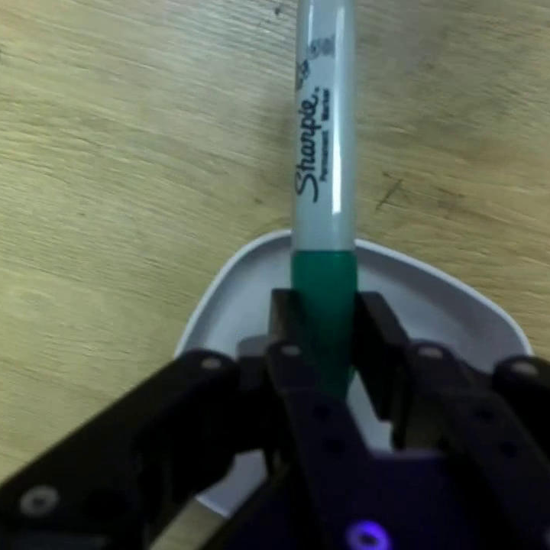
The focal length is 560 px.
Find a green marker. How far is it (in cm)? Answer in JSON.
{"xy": [324, 216], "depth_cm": 16.5}
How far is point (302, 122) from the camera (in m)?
0.169
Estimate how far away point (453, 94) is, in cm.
30.5
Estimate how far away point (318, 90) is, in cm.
16.7
